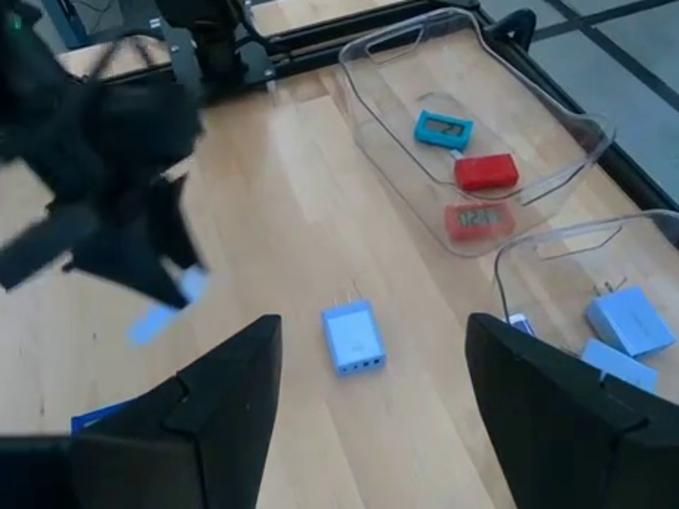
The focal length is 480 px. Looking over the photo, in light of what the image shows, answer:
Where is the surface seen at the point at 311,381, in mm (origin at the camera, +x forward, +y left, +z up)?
(428, 25, -112)

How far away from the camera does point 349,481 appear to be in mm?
383

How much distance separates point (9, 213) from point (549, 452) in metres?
0.634

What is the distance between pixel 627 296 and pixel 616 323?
0.099ft

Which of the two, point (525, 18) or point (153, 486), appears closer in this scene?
point (153, 486)

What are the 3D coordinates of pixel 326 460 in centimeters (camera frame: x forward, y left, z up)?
(39.2, 1.1, -16.9)

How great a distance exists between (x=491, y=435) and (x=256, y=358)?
0.159ft

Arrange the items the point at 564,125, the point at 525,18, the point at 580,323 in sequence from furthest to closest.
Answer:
the point at 525,18 > the point at 564,125 > the point at 580,323

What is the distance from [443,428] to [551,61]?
2.038 meters

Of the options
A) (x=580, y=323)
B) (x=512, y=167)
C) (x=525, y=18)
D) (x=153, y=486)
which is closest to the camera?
(x=153, y=486)

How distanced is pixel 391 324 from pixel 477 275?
0.102 meters

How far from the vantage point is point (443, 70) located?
652 mm

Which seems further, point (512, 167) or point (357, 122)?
point (357, 122)

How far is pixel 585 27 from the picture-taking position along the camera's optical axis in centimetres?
213.1

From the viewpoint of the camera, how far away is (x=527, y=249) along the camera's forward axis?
19.43 inches

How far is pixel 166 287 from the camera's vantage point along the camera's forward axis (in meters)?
0.328

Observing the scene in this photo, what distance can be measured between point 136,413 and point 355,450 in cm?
36.3

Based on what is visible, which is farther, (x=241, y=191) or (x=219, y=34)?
(x=219, y=34)

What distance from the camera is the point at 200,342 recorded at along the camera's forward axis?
1.482 feet

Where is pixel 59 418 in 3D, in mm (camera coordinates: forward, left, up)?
(418, 246, -144)

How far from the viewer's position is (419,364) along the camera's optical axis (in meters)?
0.433

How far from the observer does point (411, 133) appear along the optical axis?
1.925 ft

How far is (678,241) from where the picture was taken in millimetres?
485
